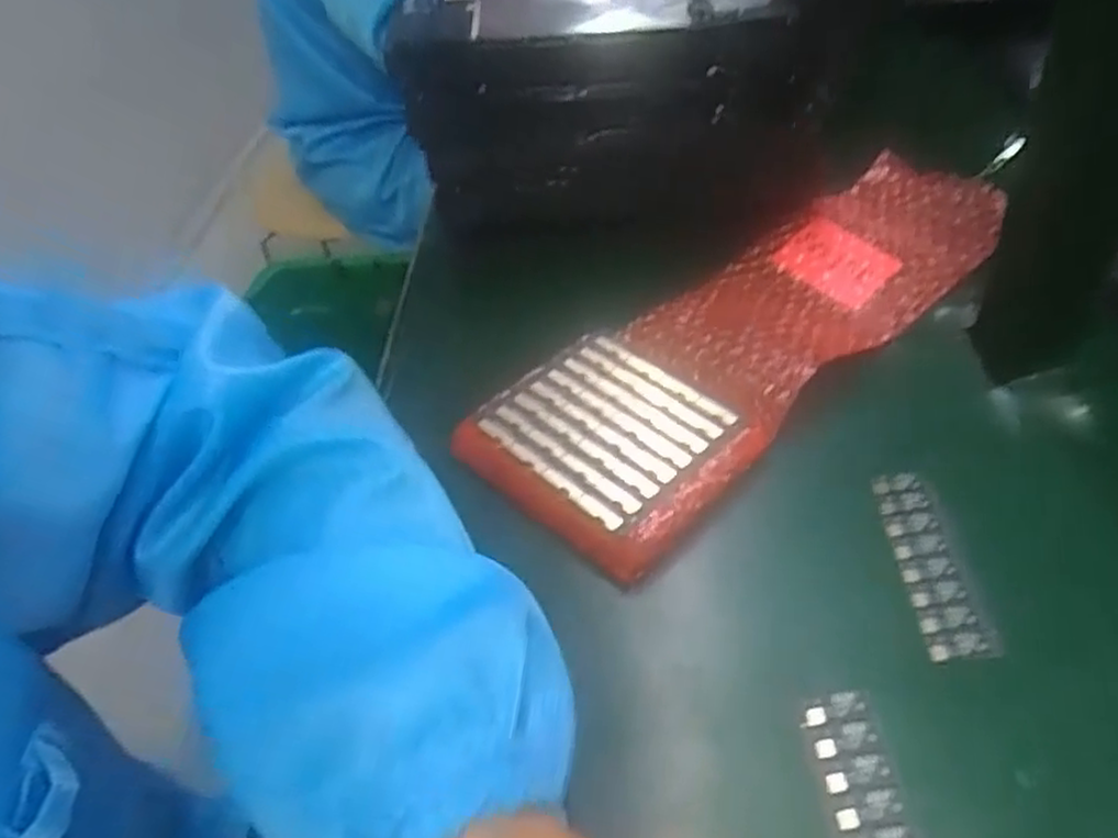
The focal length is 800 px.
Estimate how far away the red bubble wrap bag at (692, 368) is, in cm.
49.1
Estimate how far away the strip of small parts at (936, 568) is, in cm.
35.7
